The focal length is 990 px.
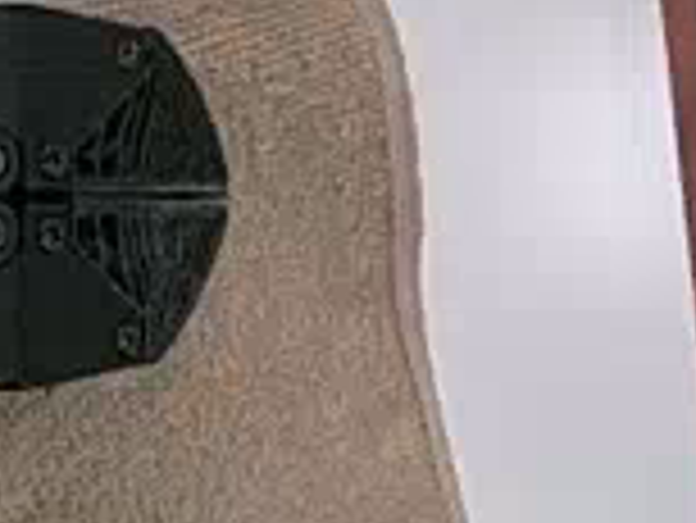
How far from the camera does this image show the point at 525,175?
349mm

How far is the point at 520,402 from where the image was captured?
353 millimetres

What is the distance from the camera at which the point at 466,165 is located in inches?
12.61

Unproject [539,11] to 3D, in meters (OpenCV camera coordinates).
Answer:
(0.070, -0.092, 0.351)

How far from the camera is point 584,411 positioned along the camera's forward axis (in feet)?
1.279

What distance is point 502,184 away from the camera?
1.104 ft

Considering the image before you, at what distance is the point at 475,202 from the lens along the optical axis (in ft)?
1.063

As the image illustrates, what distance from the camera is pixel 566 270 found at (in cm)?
37.5

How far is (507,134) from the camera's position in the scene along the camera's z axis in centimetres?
33.9

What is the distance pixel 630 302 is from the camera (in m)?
0.419
